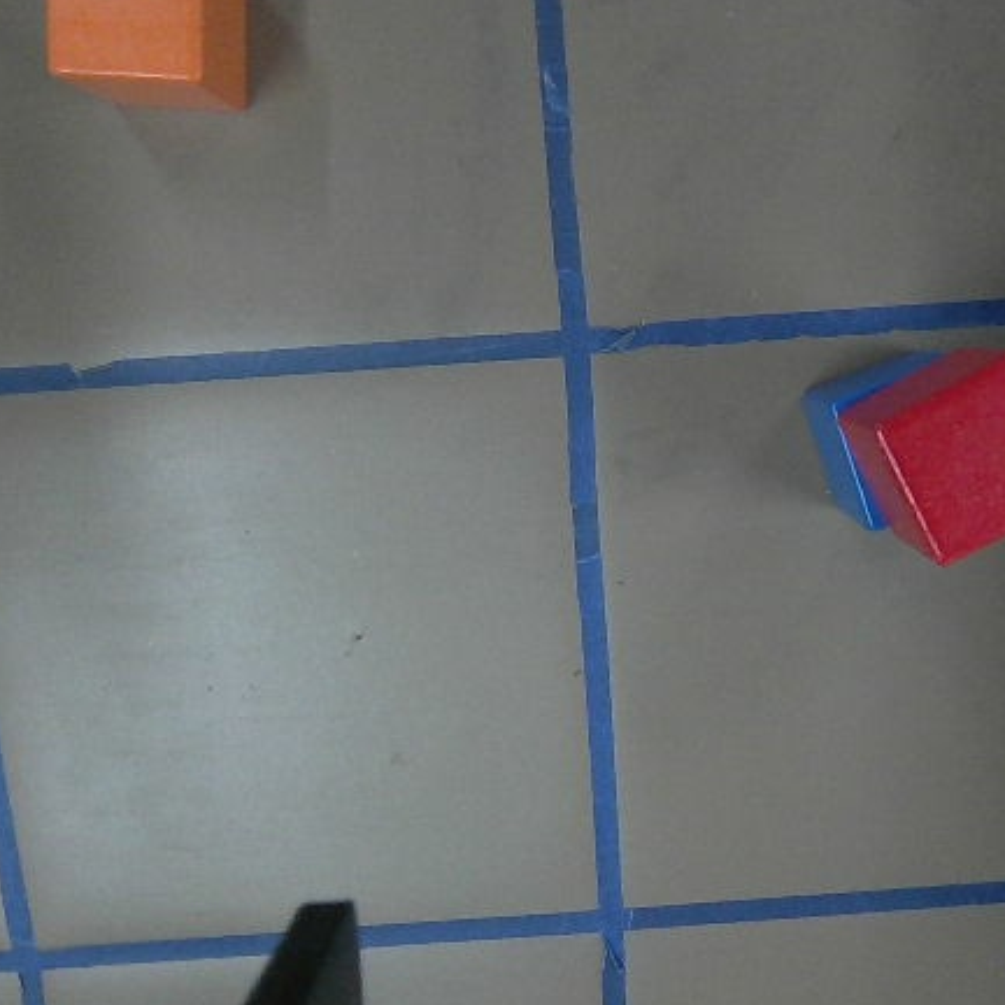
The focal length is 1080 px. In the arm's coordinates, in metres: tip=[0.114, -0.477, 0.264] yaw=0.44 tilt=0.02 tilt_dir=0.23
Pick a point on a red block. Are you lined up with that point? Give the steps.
Red block: pixel (964, 461)
Going straight down, the gripper lands at: (620, 598)
Error right in the image ~ 0.101 m
Error up in the image ~ 0.057 m
Image right, in the arm's axes = (cos(yaw), sin(yaw)) = (cos(0.44), sin(0.44)) = (0.905, 0.426)
Image up, in the arm's axes = (-sin(yaw), cos(yaw)) = (-0.426, 0.905)
Move = error right * image right + error up * image up = 0.101 * (0.905, 0.426) + 0.057 * (-0.426, 0.905) = (0.067, 0.095) m
New position = tip + move = (0.114, -0.477) + (0.067, 0.095) = (0.181, -0.382) m
Length of the move = sqrt(0.067**2 + 0.095**2) = 0.116 m
Lined up (within 0.02 m)? 0.116 >= 0.02, so no
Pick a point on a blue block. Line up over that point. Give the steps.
Blue block: pixel (836, 396)
Going straight down, the gripper lands at: (620, 598)
Error right in the image ~ 0.074 m
Error up in the image ~ 0.078 m
Image right, in the arm's axes = (cos(yaw), sin(yaw)) = (cos(0.44), sin(0.44)) = (0.905, 0.426)
Image up, in the arm's axes = (-sin(yaw), cos(yaw)) = (-0.426, 0.905)
Move = error right * image right + error up * image up = 0.074 * (0.905, 0.426) + 0.078 * (-0.426, 0.905) = (0.034, 0.102) m
New position = tip + move = (0.114, -0.477) + (0.034, 0.102) = (0.148, -0.375) m
Length of the move = sqrt(0.034**2 + 0.102**2) = 0.108 m
Lined up before the move (within 0.02 m)? 0.108 >= 0.02, so no
